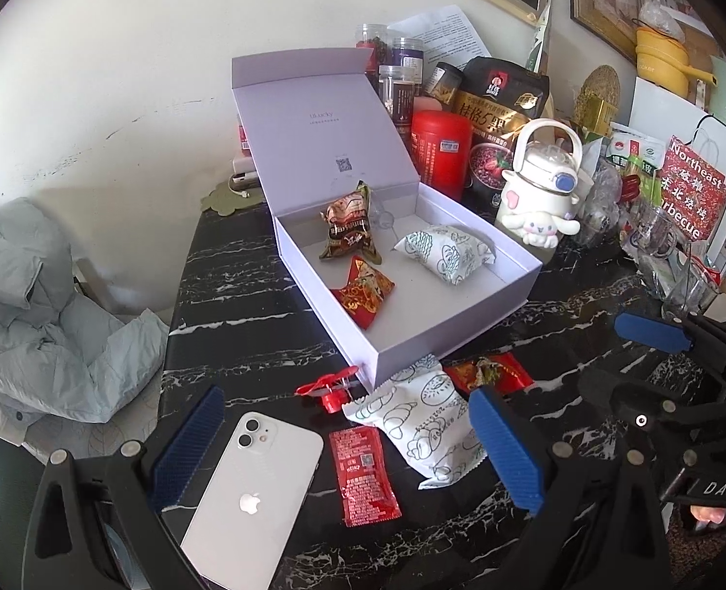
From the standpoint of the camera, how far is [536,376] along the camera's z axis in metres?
0.252

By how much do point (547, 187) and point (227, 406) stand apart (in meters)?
0.402

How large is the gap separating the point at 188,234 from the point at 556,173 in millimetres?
717

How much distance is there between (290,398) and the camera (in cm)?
23.6

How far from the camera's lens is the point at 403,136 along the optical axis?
1.451 feet

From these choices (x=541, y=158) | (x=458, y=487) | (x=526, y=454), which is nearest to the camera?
(x=526, y=454)

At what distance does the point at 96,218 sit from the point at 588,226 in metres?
1.016

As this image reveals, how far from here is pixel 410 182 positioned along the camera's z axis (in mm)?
410

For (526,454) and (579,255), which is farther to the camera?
(579,255)

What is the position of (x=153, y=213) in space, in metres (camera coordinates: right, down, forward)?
(-0.475, -0.189, 0.544)

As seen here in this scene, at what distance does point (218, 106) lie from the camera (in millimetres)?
448

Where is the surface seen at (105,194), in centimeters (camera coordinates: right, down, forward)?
(-58.1, -23.2, 46.1)

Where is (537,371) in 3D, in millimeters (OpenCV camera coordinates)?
(174, 75, 256)

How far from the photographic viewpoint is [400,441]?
0.175 m

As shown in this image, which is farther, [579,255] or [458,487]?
[579,255]

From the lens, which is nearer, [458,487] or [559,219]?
[458,487]

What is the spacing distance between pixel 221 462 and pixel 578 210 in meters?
0.566

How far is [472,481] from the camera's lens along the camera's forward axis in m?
0.185

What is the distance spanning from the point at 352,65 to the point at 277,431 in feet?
1.683

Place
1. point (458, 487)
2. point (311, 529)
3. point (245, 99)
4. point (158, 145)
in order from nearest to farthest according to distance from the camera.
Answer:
point (311, 529), point (458, 487), point (245, 99), point (158, 145)

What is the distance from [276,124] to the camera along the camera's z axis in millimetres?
345

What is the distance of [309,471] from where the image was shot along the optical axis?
0.185m

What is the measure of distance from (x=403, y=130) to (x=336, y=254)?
0.259 m
